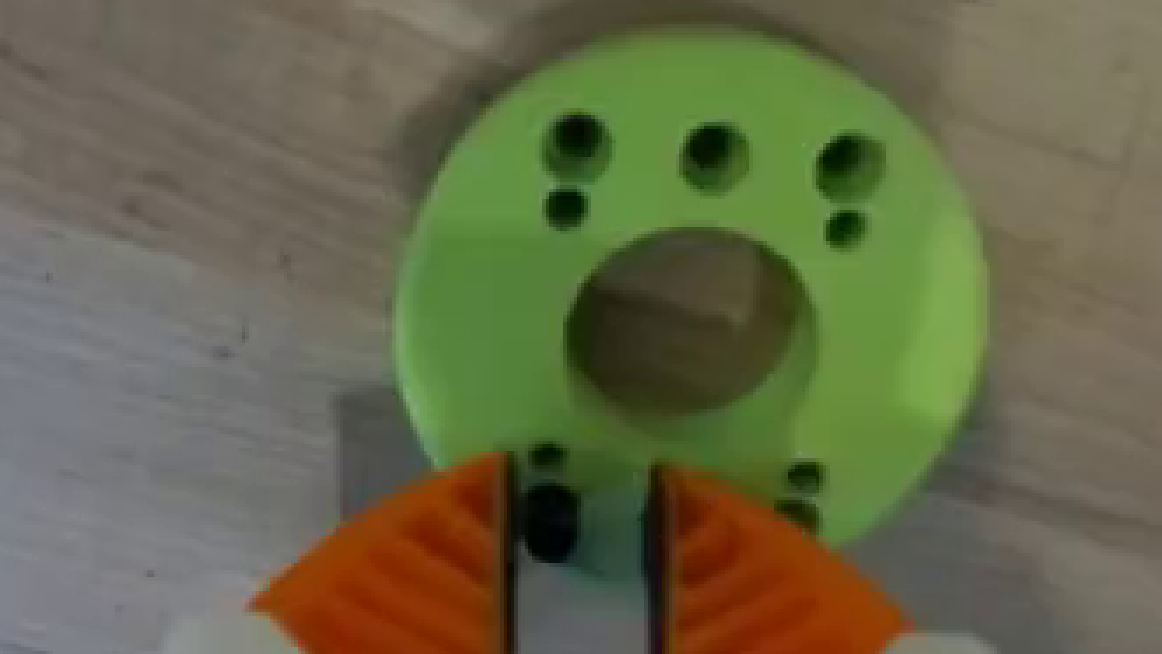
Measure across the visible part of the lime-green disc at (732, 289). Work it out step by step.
Physical span ≈ 8.6 cm
Opposite edges: (394, 337), (980, 254)
Span in pixels = √((980 - 394)² + (337 - 254)²) = 592 px
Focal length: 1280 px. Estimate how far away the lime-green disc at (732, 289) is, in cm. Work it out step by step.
Depth = focal length × physical span / span in pixels = 1280 × 8.6 / 592 = 18.6 cm
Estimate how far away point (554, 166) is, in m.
0.18
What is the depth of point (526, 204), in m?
0.18
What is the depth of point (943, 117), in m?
0.20
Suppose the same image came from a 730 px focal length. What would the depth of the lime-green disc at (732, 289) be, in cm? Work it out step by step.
Depth = focal length × physical span / span in pixels = 730 × 8.6 / 592 = 10.6 cm
